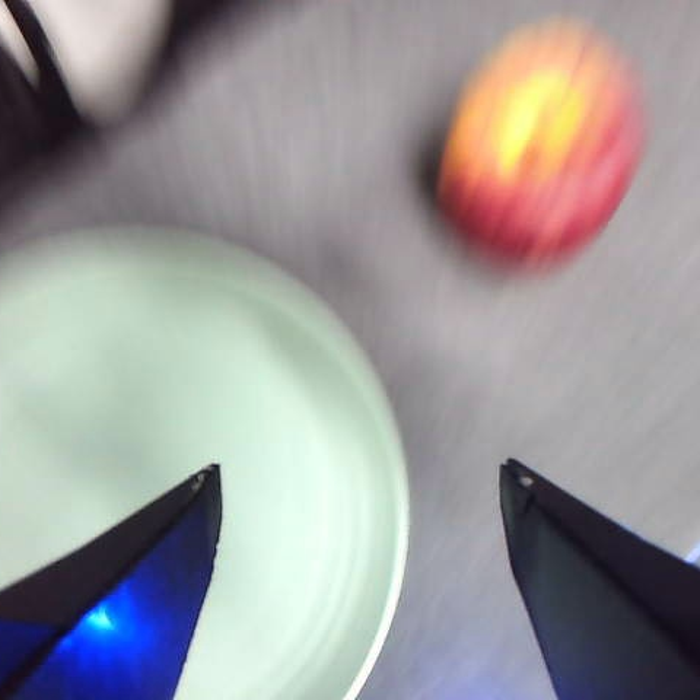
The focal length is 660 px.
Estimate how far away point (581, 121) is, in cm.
22.3
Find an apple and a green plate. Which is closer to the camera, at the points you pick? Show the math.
Apple: at (541, 139), depth ~ 22.4 cm
Green plate: at (134, 439), depth ~ 25.9 cm
Depths: 22.4 < 25.9
Closer: apple
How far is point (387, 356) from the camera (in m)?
0.273
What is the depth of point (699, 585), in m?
0.069
